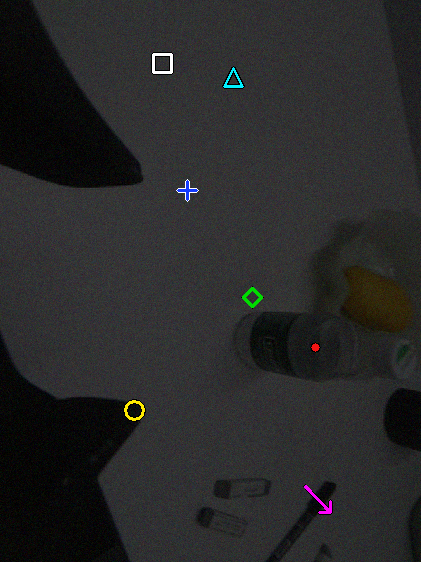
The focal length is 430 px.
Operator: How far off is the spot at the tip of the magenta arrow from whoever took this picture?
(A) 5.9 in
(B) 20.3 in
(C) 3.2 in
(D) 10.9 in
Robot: B
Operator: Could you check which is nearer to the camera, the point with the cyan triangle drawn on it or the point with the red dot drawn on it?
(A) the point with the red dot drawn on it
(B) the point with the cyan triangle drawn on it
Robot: A
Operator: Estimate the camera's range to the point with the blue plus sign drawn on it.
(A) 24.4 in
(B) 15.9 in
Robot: B
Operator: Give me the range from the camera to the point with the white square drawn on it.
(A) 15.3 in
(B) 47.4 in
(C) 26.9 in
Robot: A
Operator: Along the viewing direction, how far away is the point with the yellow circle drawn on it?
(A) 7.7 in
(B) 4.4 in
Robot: B
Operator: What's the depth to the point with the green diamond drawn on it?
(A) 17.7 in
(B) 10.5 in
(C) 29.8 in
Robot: A
